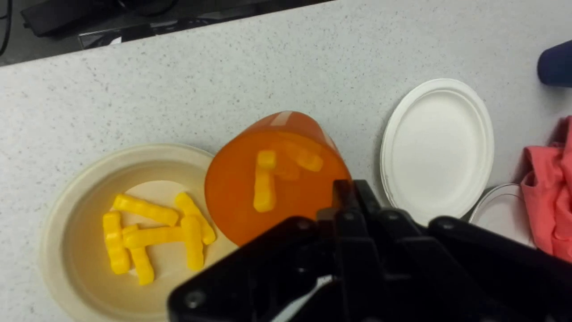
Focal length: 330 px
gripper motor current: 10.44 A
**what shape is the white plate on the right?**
oval

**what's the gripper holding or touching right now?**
it seems to be gripping the orange cup by its edge.

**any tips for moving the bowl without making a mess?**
keep it level and move it slowly so the yellow pieces don't spill out.

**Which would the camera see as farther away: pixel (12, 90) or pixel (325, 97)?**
Pixel (325, 97)

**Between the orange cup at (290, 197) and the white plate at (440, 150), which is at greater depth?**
The white plate

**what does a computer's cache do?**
it keeps frequently used data close at hand so it can be accessed faster.

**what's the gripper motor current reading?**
10.44 A

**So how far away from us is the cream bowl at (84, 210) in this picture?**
Approximately 24.5 cm

